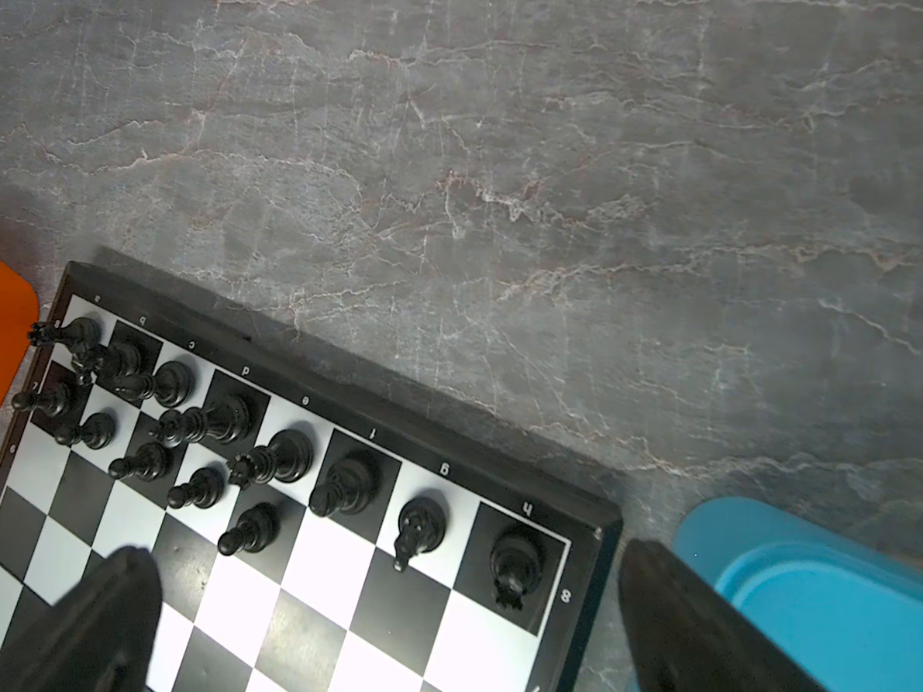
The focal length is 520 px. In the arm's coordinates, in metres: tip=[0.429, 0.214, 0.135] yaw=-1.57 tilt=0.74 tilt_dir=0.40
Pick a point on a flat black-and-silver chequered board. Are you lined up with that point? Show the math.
Flat black-and-silver chequered board: at (328, 559)
Where the gripper would land if lowered straight down: (475, 474)
Offset right in the image ≈ -0.059 m
Offset up in the image ≈ -0.032 m
Image right, in the arm's axes = (cos(yaw), sin(yaw)) = (cos(-1.57), sin(-1.57)) = (0.001, -1.000)
Image up, in the arm's axes = (-sin(yaw), cos(yaw)) = (1.000, 0.001)
Move = offset right · image right + offset up · image up = -0.059 · (0.001, -1.000) + (-0.032) · (1.000, 0.001) = (-0.032, 0.059) m
New position = tip + move = (0.429, 0.214) + (-0.032, 0.059) = (0.397, 0.273) m
Length of the move = √((-0.032)² + 0.059²) = 0.067 m
Lined up (within 0.02 m)? 0.067 ≥ 0.02, so no
